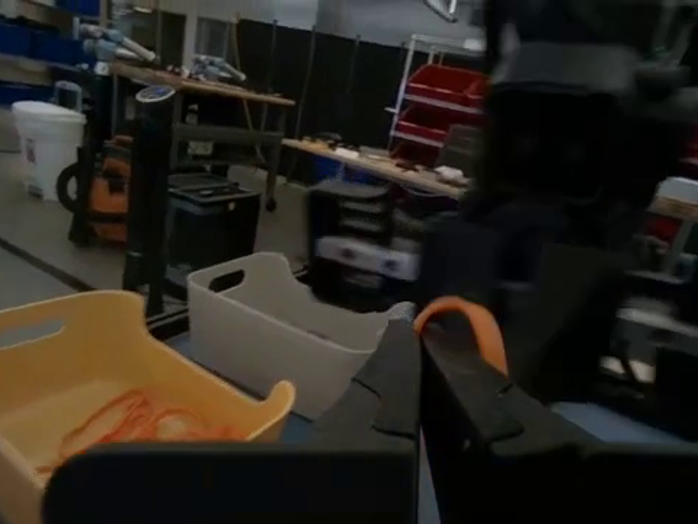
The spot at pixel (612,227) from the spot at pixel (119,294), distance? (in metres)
Straight line: 0.361 metres.
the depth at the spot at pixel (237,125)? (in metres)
3.802 metres from the camera.
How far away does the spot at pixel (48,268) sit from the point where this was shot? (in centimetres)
It's 242.7 centimetres away.
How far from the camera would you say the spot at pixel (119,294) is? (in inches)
15.4 inches or so.
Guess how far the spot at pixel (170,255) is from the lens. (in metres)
Looks like 2.310 metres.
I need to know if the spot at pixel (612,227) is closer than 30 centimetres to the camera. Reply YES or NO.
YES
